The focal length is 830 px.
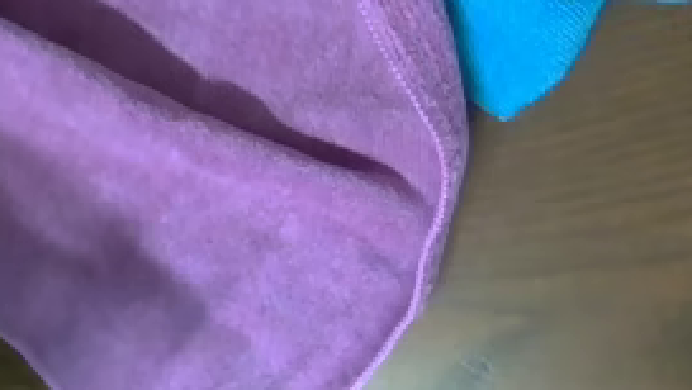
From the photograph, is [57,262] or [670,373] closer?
[670,373]

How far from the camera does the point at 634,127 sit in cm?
31.6

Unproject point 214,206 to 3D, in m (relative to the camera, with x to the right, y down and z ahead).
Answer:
(-0.058, 0.005, 0.353)

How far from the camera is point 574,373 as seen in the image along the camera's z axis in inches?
12.87

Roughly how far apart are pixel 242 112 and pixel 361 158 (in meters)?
0.056

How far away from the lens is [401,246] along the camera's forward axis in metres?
0.336

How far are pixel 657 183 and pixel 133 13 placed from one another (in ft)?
0.742

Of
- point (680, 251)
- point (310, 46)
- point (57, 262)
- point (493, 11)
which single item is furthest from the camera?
point (57, 262)

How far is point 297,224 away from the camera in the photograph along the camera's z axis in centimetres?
34.6

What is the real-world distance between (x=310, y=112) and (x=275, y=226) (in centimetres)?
5.1

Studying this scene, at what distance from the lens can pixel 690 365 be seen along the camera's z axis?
318 millimetres

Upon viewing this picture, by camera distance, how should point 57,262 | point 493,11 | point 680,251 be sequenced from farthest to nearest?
point 57,262 → point 680,251 → point 493,11

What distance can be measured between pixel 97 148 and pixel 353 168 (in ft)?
0.374

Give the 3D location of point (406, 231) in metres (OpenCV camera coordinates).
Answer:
(0.024, 0.014, 0.333)

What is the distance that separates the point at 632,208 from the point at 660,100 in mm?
42

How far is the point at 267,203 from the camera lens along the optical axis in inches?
13.68

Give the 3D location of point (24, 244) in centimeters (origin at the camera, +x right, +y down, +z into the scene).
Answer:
(-15.0, 2.3, 37.2)

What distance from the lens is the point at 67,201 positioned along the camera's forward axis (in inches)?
14.45

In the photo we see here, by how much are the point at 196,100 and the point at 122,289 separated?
0.302ft

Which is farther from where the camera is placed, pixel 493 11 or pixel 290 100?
pixel 290 100

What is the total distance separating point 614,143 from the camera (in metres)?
0.318

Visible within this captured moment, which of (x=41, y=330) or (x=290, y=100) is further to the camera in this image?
(x=41, y=330)

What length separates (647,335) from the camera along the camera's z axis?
32.0 centimetres
